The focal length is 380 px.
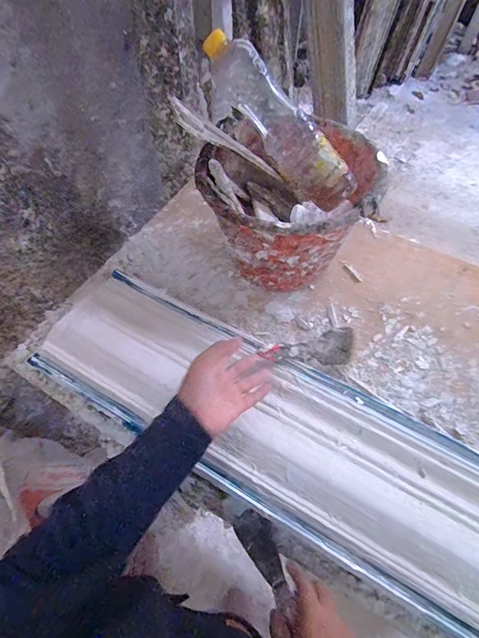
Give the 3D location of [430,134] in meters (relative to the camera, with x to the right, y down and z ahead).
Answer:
(1.148, -1.115, 2.290)

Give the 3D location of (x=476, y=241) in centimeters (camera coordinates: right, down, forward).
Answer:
(111.5, -36.6, 179.0)

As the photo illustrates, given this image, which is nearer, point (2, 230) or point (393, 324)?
point (393, 324)

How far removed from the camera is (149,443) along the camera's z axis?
0.382 meters

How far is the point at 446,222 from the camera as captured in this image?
1.861 m

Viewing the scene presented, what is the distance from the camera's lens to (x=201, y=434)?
391 millimetres

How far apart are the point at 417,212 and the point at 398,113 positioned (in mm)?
862

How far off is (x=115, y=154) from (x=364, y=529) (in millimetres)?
956

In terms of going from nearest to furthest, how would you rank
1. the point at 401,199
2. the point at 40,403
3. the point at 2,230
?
the point at 2,230
the point at 40,403
the point at 401,199

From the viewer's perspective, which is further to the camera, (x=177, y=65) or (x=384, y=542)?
(x=177, y=65)

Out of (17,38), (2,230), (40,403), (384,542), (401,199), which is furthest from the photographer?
(401,199)

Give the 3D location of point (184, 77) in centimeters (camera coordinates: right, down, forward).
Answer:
(-9.9, -43.9, 69.1)

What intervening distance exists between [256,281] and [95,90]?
1.833ft

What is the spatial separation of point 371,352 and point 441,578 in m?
0.314

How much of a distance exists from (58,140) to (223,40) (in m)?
0.414

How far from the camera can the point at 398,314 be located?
672mm

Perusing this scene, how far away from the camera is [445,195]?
203.7cm

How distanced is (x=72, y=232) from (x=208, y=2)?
26.33 inches

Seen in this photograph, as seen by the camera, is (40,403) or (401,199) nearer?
(40,403)

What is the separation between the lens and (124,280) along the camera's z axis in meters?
0.649

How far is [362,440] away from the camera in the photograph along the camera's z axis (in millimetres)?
497

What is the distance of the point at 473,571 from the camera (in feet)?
1.349

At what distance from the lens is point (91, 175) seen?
0.915 metres
